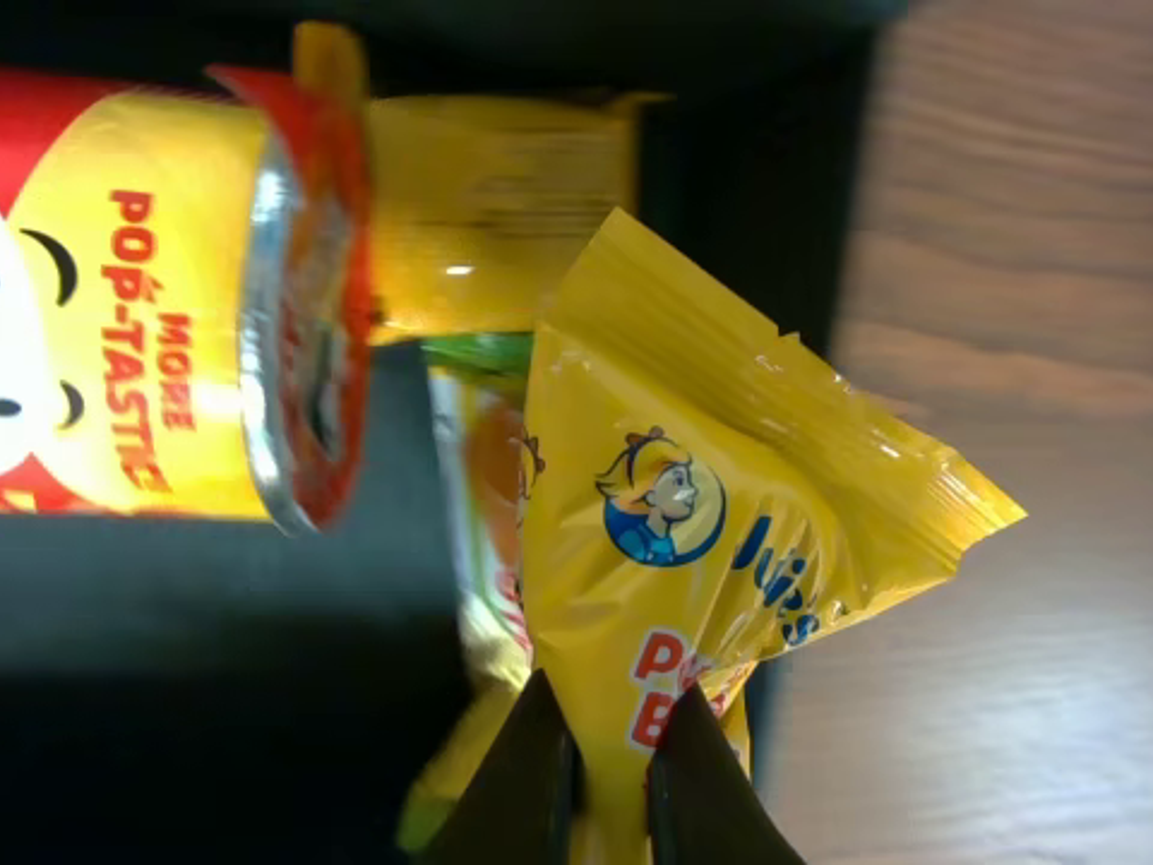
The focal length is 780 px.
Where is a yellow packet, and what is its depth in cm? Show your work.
Pixel: (508, 171)
Opposite edges: (502, 97), (502, 330)
Size in pixels = 330 − 97 = 233 px
True size ≈ 4.6 cm
Distance from the camera = focal length × true size ÷ size in pixels = 780 × 4.6 ÷ 233 = 15.4 cm
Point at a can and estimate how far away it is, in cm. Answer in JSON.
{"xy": [102, 277], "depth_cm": 10.2}
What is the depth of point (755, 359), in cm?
9.1
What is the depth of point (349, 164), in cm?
13.7
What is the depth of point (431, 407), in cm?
18.6
